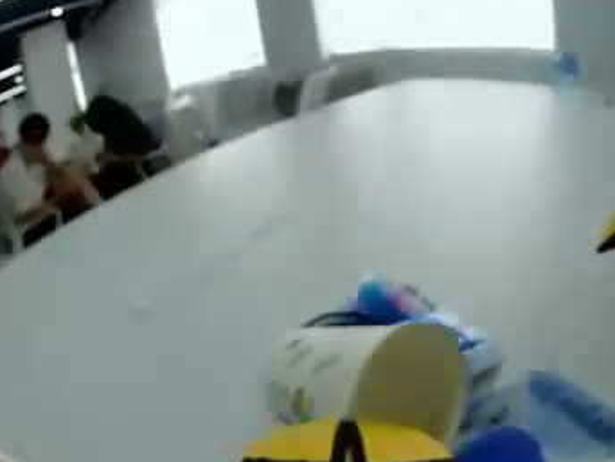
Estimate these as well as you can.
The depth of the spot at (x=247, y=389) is 30 cm.
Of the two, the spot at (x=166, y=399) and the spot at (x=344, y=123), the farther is the spot at (x=344, y=123).
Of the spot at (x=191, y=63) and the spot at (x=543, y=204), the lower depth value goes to the spot at (x=543, y=204).
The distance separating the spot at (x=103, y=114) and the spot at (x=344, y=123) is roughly 184 cm.
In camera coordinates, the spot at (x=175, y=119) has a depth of 298 cm.
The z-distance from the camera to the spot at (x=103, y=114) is 219 cm.
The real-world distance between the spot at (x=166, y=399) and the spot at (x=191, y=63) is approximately 431 cm.
